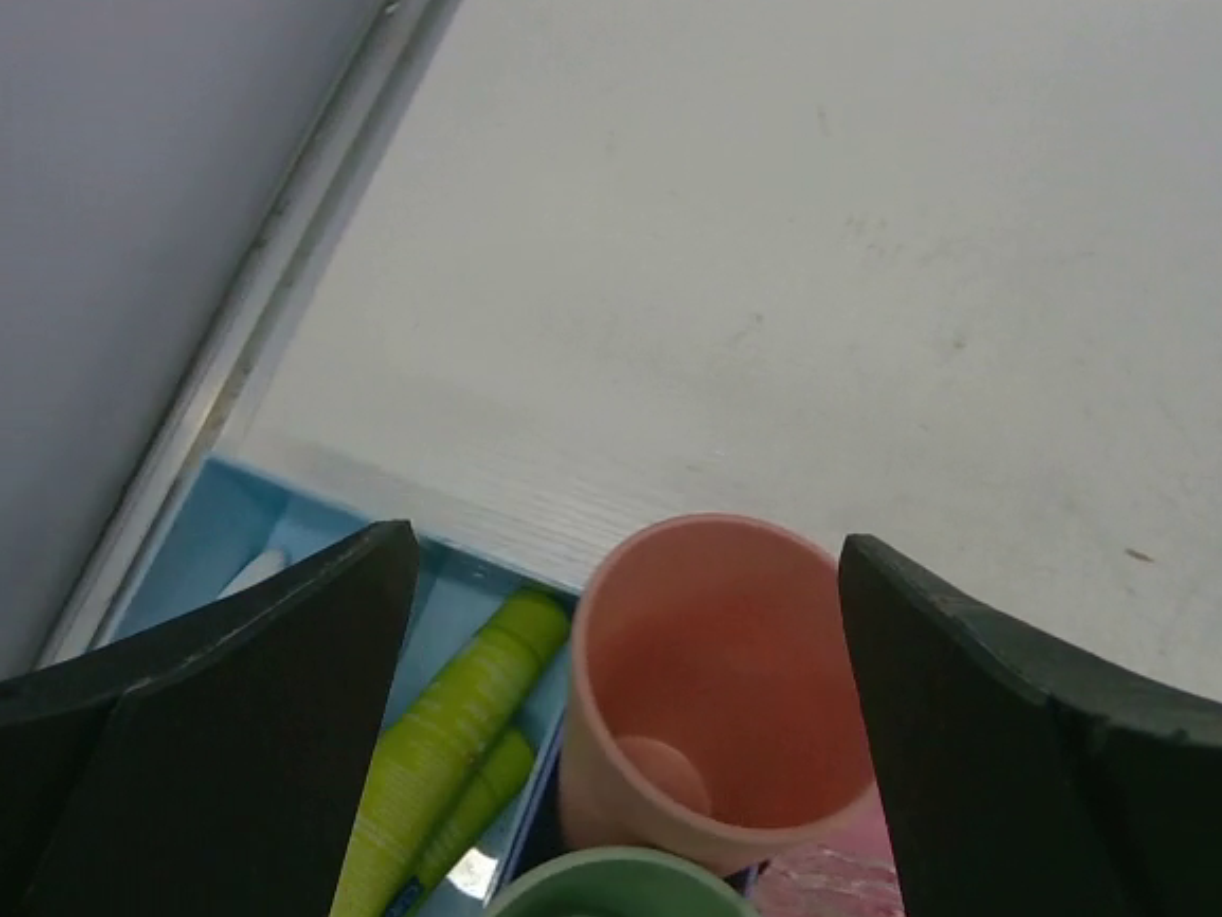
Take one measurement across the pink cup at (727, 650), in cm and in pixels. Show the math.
Real size ≈ 8.7 cm
Endpoints: (709, 866), (739, 518)
Size in pixels = √((739 − 709)² + (866 − 518)²) = 349 px
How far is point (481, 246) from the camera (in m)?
0.387
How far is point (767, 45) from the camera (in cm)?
42.6
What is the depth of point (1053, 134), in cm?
42.5
